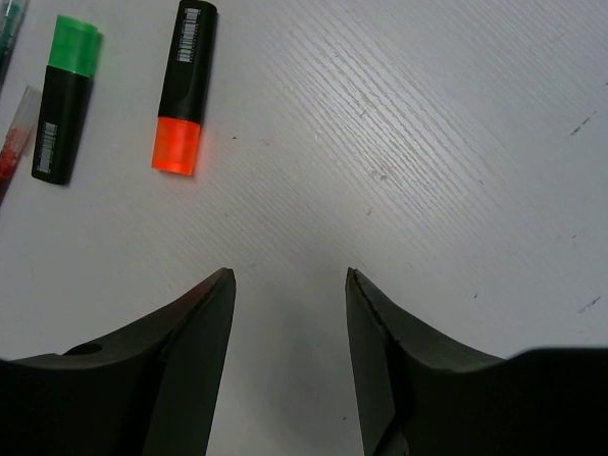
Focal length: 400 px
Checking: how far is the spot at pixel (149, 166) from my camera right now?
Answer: roughly 265 mm
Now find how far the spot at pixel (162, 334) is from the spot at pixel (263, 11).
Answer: roughly 226 mm
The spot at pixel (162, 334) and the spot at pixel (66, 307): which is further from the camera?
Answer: the spot at pixel (66, 307)
